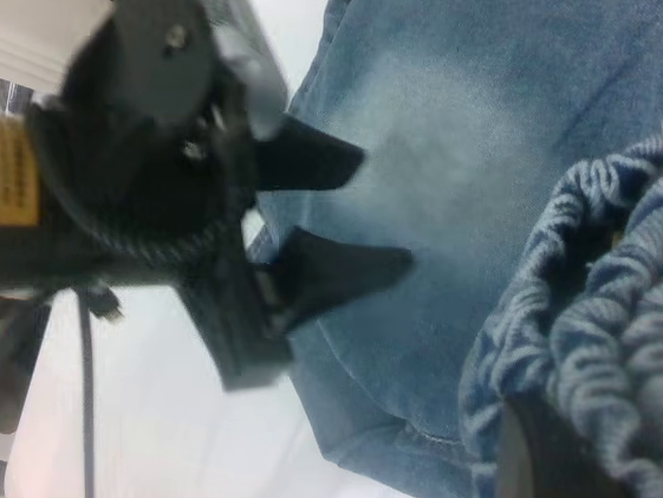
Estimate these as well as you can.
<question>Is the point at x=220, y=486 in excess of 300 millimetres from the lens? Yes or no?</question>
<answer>Yes.</answer>
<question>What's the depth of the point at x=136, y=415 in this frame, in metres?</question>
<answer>Around 0.605 metres.</answer>
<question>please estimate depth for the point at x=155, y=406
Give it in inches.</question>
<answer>Around 22.9 inches.</answer>
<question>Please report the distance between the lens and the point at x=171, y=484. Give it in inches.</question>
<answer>Around 21.2 inches.</answer>
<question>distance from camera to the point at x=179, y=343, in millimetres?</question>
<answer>Around 577 millimetres.</answer>
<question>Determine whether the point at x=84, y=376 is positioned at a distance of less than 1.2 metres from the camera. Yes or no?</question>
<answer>Yes.</answer>
